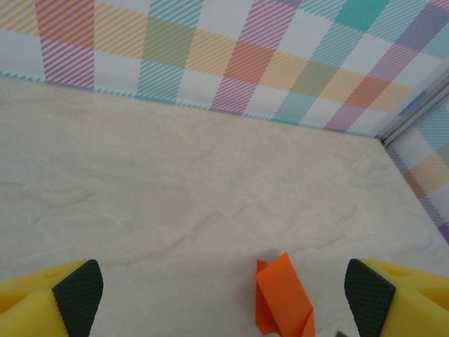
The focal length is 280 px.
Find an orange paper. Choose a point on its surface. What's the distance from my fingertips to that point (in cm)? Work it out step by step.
Where the fingertips would meet: at (222, 273), depth ~ 9.3 cm
Orange paper: at (284, 309), depth ~ 39.3 cm
Forward = object depth - fingertip depth = 39.3 - 9.3 = 30.0 cm
Right of the fingertips ~ 9.1 cm
Down from the fingertips ~ 16.6 cm
Straight-line distance = sqrt(forward**2 + right**2 + down**2) = sqrt(30.0**2 + 9.1**2 + 16.6**2) = 35.5 cm
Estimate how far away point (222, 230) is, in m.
0.46
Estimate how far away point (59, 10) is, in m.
0.46
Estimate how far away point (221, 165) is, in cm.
55.5
